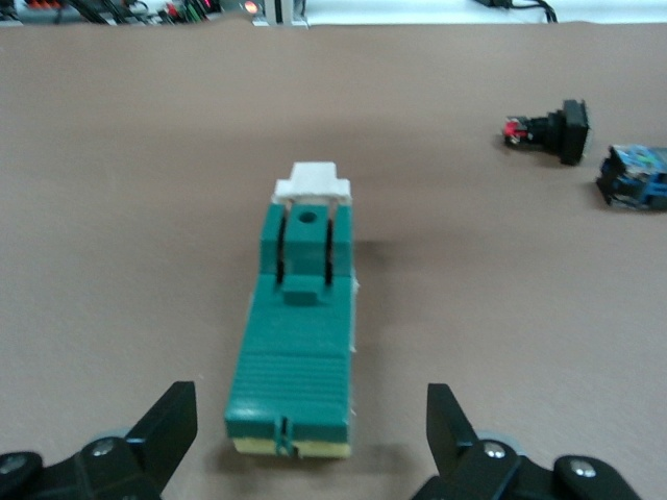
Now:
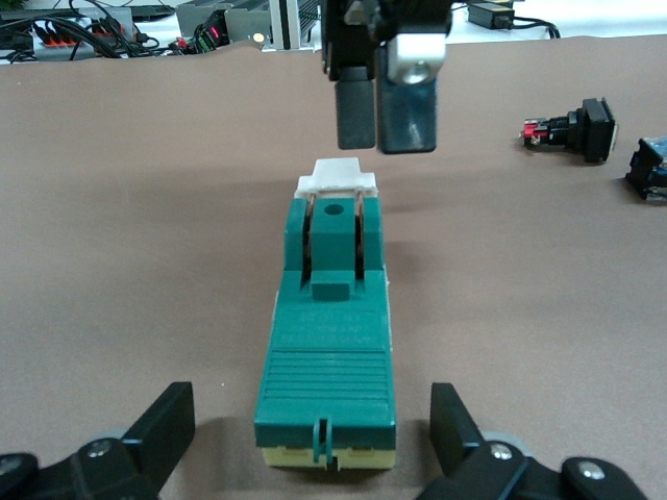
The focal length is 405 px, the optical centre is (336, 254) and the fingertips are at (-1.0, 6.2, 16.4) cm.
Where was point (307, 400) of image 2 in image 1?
[271, 399]
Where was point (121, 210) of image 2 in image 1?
[107, 197]
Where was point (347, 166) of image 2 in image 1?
[324, 171]
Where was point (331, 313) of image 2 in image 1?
[299, 318]
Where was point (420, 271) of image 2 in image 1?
[389, 272]
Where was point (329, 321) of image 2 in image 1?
[297, 326]
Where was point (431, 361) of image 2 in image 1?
[393, 361]
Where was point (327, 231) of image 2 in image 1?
[300, 239]
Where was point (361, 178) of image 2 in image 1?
[335, 185]
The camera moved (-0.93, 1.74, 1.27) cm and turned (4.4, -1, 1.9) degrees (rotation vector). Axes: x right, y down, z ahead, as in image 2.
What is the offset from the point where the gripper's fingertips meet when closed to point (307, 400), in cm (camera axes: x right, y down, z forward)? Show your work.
In image 1: (271, 399)
Lens distortion: small
Corrected for the turn = (271, 399) rotated by (-4.4, 1, -1.9) degrees = (282, 437)
Disparity in y = 437 - 400 = 37 px
Pixels from centre = 437 - 254 = 183 px
Depth = (focal length * move down - pixels from centre * move ahead) / disparity = (405 * 1.74 - 183 * 1.27) / 37 = (704.7 - 232.41) / 37 = 472.29 / 37 = 12.8 cm
Right of the camera = (x - centre x) * depth / focal length = (307 - 336) * 12.8 / 405 = -0.9 cm
Down from the camera = (y - centre y) * depth / focal length = (400 - 254) * 12.8 / 405 = 4.6 cm
From the fingertips = (right, down, depth) - fingertips = (-0.9, 4.6, 12.8) - (-1.0, 6.2, 16.4) = (0.1, -1.6, -3.6) cm
Between the fingers? no
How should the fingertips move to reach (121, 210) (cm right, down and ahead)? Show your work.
In image 1: (107, 197)
Lens distortion: small
Corrected for the turn = (107, 197) rotated by (-4.4, 1, -1.9) degrees = (117, 236)
Disparity in y = 236 - 210 = 26 px
Pixels from centre = 236 - 254 = -18 px
Depth = (focal length * move down - pixels from centre * move ahead) / disparity = (405 * 1.74 - (-18) * 1.27) / 26 = (704.7 - (-22.86)) / 26 = 727.56 / 26 = 28.0 cm
Right of the camera = (x - centre x) * depth / focal length = (121 - 336) * 28.0 / 405 = -14.9 cm
Down from the camera = (y - centre y) * depth / focal length = (210 - 254) * 28.0 / 405 = -3.0 cm
From the fingertips = (right, down, depth) - fingertips = (-14.9, -3.0, 28.0) - (-1.0, 6.2, 16.4) = (-13.9, -9.2, 11.6) cm
Between the fingers? no
